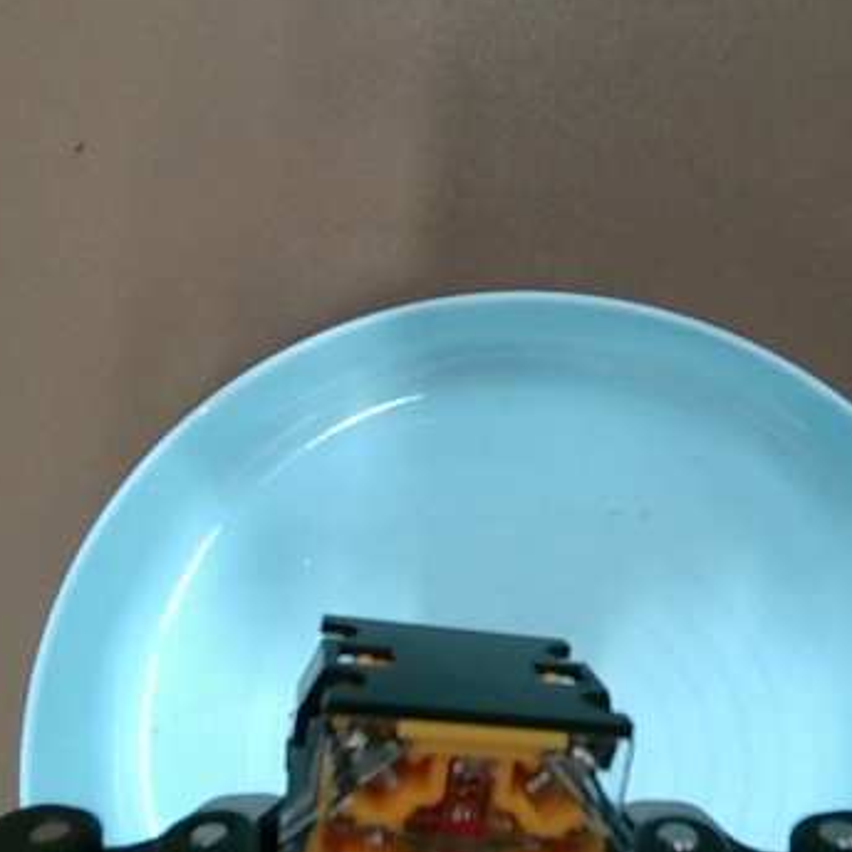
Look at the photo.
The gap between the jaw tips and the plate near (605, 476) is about 6 cm.
